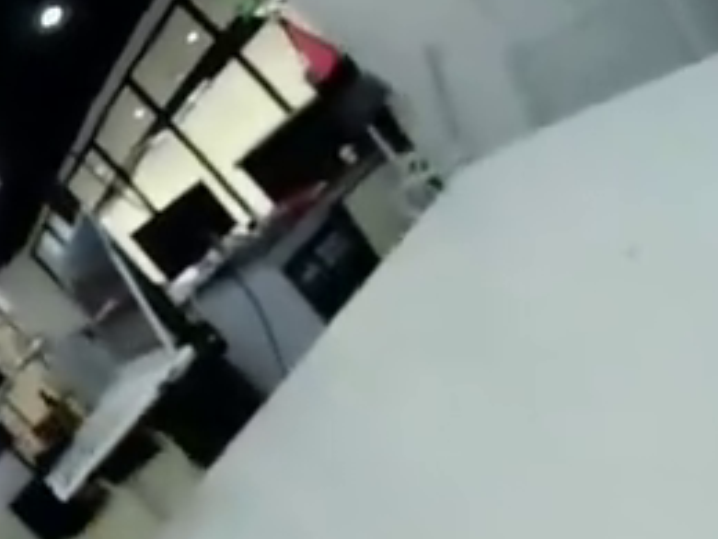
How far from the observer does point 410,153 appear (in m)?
2.499

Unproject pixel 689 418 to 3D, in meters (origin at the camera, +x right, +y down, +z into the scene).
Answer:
(0.197, 0.072, 0.295)

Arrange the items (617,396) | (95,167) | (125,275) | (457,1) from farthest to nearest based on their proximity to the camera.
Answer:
(95,167)
(457,1)
(125,275)
(617,396)

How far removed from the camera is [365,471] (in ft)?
1.496

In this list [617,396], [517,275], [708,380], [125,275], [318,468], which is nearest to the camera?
[708,380]

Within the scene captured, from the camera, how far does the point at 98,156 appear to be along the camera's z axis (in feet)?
14.277

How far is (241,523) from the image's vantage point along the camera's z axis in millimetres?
495

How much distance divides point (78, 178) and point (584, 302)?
4.792 m

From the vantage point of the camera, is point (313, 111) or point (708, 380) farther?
point (313, 111)

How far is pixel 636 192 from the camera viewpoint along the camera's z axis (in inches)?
23.73

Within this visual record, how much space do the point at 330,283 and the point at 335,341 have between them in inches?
58.62

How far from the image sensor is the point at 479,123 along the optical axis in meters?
2.347

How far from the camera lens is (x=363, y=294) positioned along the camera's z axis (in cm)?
88.9

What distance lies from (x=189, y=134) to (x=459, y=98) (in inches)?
89.42

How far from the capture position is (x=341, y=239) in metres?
2.332

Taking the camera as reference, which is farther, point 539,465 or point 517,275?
point 517,275

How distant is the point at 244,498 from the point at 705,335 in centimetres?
44.3

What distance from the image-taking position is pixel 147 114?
13.103 feet

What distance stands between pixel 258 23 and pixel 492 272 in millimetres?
3146

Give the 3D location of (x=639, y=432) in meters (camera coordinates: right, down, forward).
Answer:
(0.172, 0.085, 0.313)

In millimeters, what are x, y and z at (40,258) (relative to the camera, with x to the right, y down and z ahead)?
(-2663, -194, 4445)

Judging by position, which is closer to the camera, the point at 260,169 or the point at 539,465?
the point at 539,465

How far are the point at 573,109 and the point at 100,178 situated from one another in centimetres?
413.6
